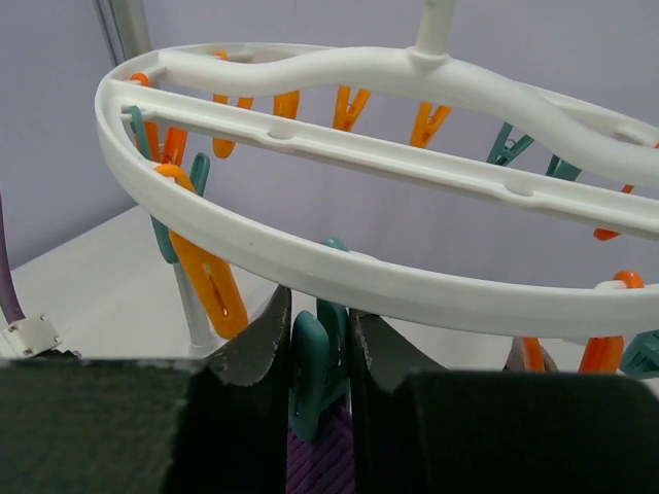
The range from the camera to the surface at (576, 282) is 52.2 cm.
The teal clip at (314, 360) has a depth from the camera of 10.9 cm.
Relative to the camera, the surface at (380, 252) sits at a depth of 66.7 cm.
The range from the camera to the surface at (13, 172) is 66.1 cm.
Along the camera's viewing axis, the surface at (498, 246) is 55.3 cm out.
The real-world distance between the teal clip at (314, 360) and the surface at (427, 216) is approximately 50.6 cm.
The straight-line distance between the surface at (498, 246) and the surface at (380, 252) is 18.8 cm.
